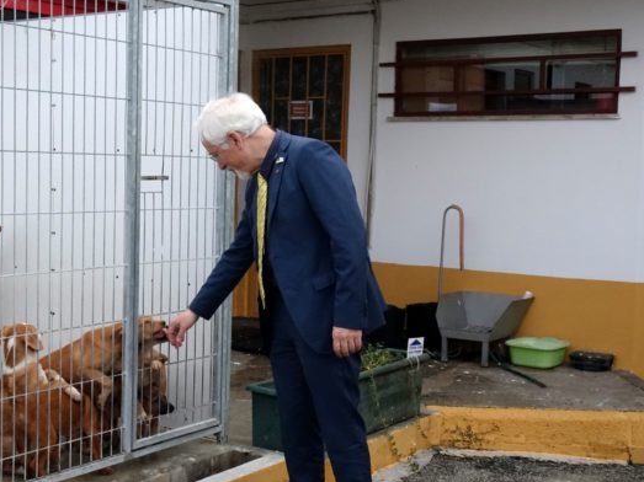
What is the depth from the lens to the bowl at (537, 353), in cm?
668.5
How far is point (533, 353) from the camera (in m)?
6.61
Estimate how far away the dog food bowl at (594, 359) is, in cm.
657.5
